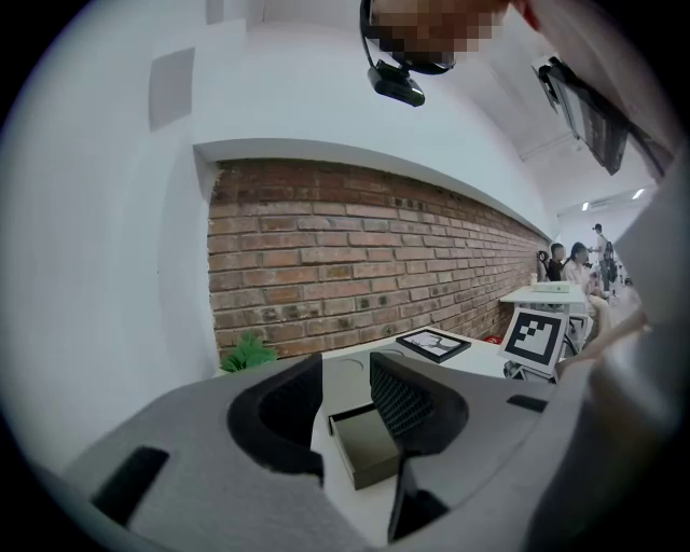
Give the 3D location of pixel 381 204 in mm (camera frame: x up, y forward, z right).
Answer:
(296, 634, 153)

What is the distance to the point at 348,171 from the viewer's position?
1.955 ft

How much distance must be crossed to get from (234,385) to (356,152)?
2.079 feet

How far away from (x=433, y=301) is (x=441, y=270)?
6.30 inches

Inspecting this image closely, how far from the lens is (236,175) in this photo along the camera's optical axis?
45.7 centimetres

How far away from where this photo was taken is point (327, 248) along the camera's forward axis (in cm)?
54.8

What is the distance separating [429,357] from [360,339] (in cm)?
24.7

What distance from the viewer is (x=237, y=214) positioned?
0.458 meters

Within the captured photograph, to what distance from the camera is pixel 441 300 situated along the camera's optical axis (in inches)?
27.84

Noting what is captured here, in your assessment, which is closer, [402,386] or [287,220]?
[402,386]

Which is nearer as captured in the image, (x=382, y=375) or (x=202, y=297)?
(x=382, y=375)

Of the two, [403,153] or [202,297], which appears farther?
[403,153]

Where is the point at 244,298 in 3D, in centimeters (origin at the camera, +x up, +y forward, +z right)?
(-7.0, 45.1, -30.7)

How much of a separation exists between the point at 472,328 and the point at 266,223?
3.818 ft

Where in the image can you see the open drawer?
(367,445)

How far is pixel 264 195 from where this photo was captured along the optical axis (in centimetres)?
48.9

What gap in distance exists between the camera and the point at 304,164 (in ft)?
1.766

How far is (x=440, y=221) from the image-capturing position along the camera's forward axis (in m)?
0.748
